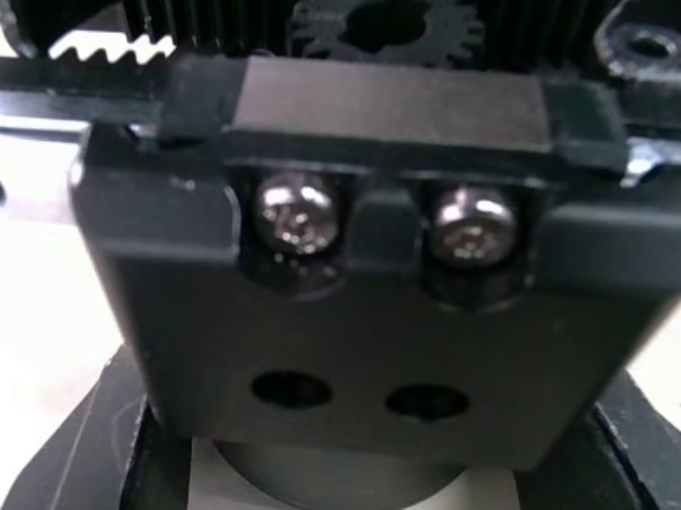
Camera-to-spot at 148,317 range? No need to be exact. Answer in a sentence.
The camera is separated from the spot at 148,317 by 0.05 m.
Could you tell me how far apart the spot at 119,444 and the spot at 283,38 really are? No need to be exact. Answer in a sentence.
The straight-line distance between the spot at 119,444 and the spot at 283,38 is 0.05 m.
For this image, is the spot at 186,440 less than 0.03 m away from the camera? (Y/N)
N
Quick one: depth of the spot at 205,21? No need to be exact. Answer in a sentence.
The distance from the camera to the spot at 205,21 comes out to 0.07 m.
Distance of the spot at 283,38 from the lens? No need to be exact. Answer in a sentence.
The scene depth at the spot at 283,38 is 0.07 m.
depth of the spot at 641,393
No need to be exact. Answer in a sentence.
The image puts the spot at 641,393 at a depth of 0.07 m.
